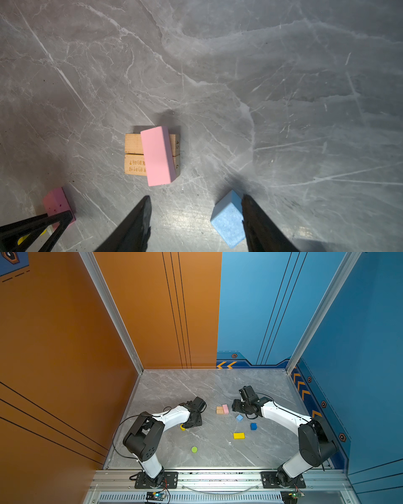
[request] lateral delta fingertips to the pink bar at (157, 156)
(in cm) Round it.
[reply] With respect to the gripper tips, the lateral displacement of the pink bar at (157, 156) is 4 centimetres to the left.
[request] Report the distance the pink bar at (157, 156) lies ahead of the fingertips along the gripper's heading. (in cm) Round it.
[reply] To be level with the pink bar at (157, 156), the gripper must still advance 7 centimetres.
